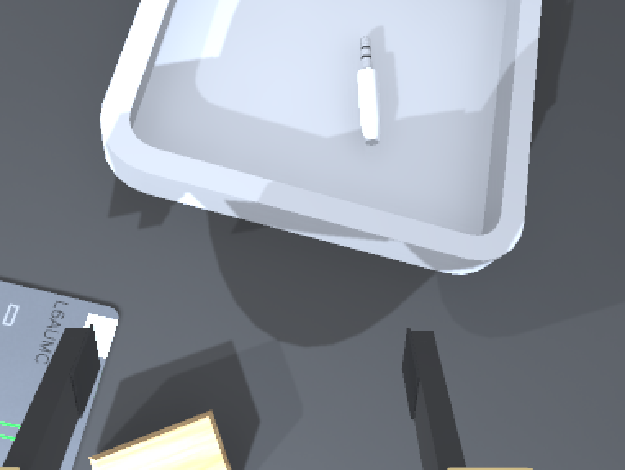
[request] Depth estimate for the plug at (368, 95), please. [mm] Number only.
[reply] 222
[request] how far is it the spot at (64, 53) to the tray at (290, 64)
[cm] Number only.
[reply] 7.1
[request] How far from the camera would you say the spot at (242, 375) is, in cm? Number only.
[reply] 19.5
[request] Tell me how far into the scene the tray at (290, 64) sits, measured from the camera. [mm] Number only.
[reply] 227
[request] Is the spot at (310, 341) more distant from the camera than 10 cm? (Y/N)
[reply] Y
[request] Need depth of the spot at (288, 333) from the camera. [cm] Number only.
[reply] 20.1
